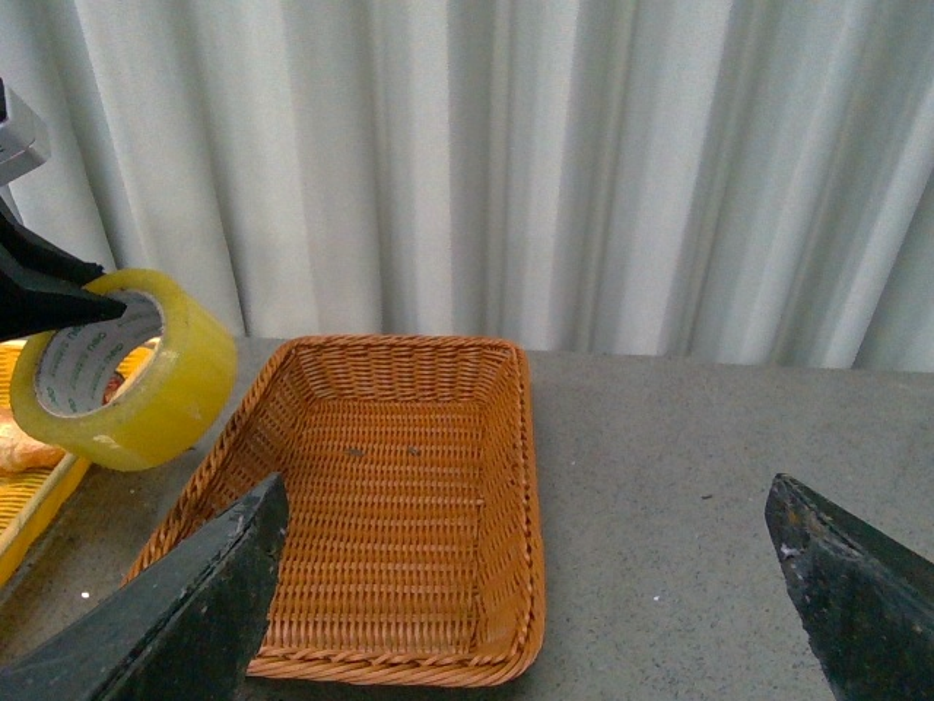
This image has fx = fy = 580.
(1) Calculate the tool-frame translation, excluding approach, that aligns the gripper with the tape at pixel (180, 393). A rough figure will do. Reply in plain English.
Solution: Shift 17 cm to the left and 10 cm down.
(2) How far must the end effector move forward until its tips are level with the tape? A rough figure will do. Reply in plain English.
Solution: 19 cm ahead.
